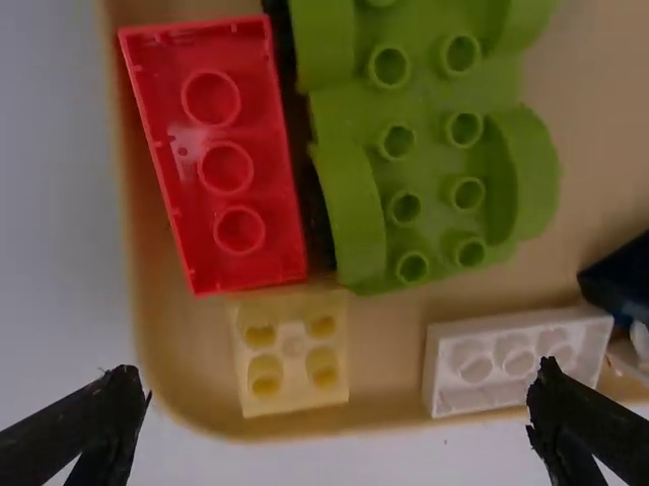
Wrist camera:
In a mirror-image copy of the picture, is the white block at (507,356) farther right than the red block at (218,152)?
A: no B: yes
A
If the picture were flipped upside down, would the red block at (218,152) be above the pale yellow block at (292,352)?
A: yes B: no
B
If this photo were mirrored left to right, would the white block at (507,356) end up on the right half?
A: yes B: no
B
Would the red block at (218,152) take up more of the picture if it were relocated to the white block at (507,356)'s position?
A: no B: yes
A
